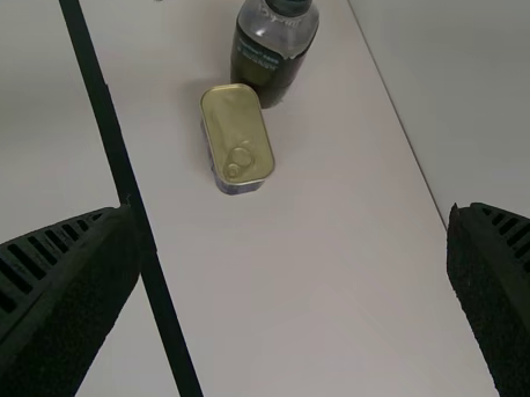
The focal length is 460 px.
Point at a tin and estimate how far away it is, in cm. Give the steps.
Location: (236, 137)
Edges: (207, 144), (266, 132)
Size in the image = sqrt((266 - 207)**2 + (144 - 132)**2) = 60 px
True size ~ 5.6 cm
Distance from the camera = focal length * true size / size in the image = 460 * 5.6 / 60 = 42.9 cm
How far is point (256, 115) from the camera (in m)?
0.44
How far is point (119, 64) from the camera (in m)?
0.46
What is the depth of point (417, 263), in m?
0.50
